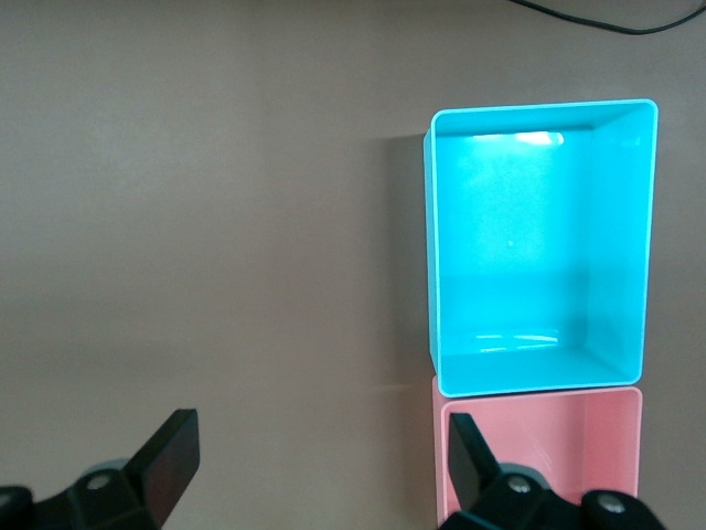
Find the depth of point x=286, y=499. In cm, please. 62.0 centimeters
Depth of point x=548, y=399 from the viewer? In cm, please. 60.2 centimeters
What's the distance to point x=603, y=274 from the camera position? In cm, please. 54.3 centimeters
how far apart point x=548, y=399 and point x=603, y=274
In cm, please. 19.3 centimeters
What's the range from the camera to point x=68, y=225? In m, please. 0.542 meters
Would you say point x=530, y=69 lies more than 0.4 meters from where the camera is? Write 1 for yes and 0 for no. 1
